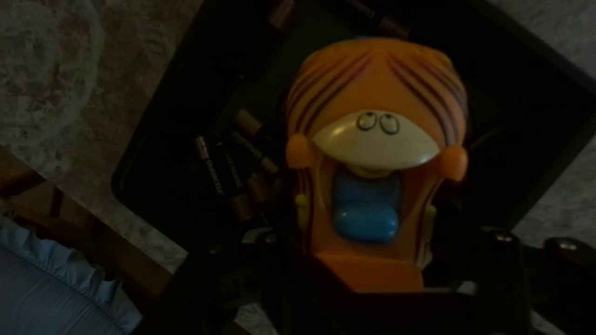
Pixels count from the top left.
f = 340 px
Is the point at (110,257) nearer the camera than the car @ (379,83) is? No
Is the point at (65,73) nearer the camera than the point at (416,110) is? No
Is the point at (112,269) nearer the camera than the point at (395,61) is? No
Is the point at (127,218) nearer the camera than the point at (143,140) is? No
what's the real distance the point at (127,218) to the car @ (379,83) 0.196 metres
